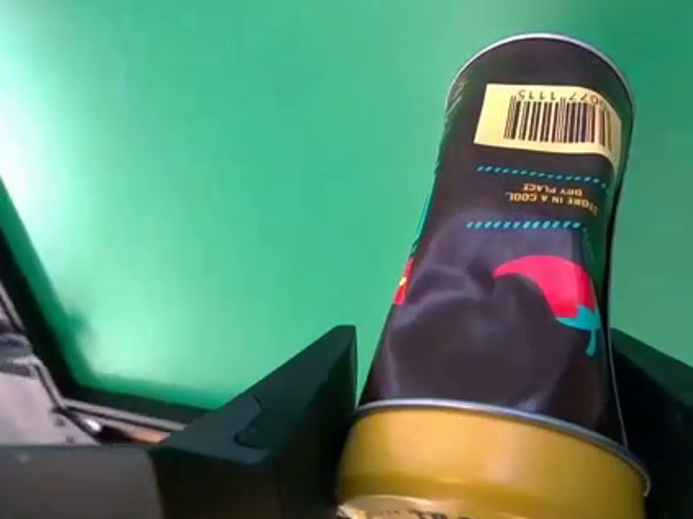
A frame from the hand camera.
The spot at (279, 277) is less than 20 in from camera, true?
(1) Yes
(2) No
(1) Yes
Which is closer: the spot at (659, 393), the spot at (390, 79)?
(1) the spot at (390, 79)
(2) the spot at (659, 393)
(2) the spot at (659, 393)
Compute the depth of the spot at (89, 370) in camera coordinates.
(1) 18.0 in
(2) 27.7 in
(1) 18.0 in
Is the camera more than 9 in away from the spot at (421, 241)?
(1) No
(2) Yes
(1) No
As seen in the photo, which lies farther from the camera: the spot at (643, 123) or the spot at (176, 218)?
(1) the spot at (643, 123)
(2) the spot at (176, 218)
(2) the spot at (176, 218)
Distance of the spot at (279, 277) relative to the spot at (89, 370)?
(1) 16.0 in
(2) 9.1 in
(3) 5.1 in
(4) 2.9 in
(2) 9.1 in
